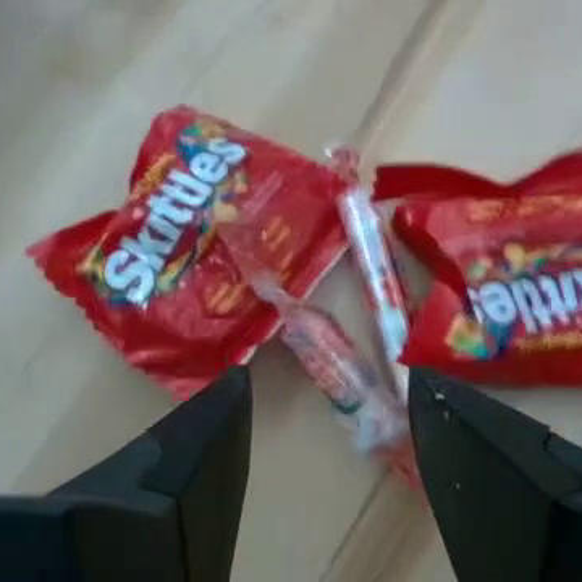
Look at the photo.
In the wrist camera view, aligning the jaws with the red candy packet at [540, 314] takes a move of 5.5 cm to the right and 0.5 cm up.
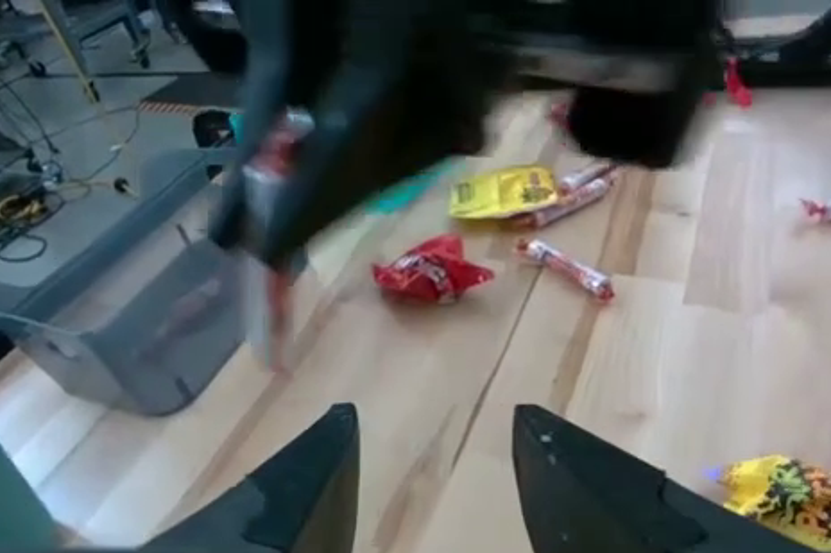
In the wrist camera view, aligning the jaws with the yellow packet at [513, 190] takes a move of 8.6 cm to the right and 0.3 cm up.
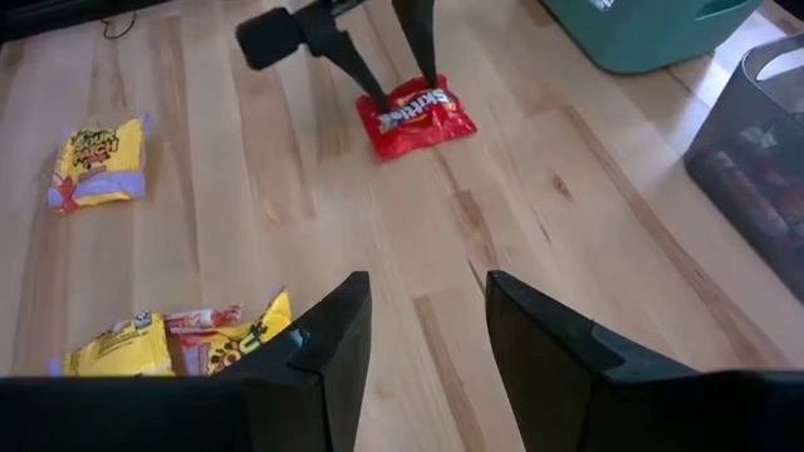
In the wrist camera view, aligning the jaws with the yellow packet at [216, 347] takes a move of 11.4 cm to the left and 9.0 cm down.
